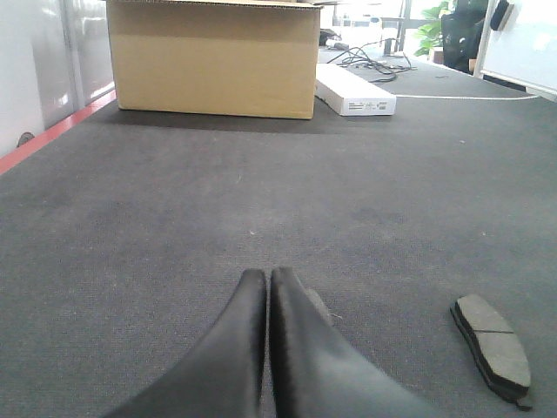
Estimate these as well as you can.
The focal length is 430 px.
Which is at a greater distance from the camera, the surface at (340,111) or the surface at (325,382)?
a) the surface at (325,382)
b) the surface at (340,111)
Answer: b) the surface at (340,111)
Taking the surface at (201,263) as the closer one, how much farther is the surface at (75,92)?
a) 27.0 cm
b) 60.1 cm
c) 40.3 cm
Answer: b) 60.1 cm
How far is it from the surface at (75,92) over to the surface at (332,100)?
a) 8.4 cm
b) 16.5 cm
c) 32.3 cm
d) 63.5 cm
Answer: d) 63.5 cm
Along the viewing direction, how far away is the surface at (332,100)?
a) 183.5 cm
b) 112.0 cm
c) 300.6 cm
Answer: b) 112.0 cm
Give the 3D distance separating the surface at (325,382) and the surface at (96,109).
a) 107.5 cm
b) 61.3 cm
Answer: a) 107.5 cm
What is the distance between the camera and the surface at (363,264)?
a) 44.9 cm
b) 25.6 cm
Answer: a) 44.9 cm
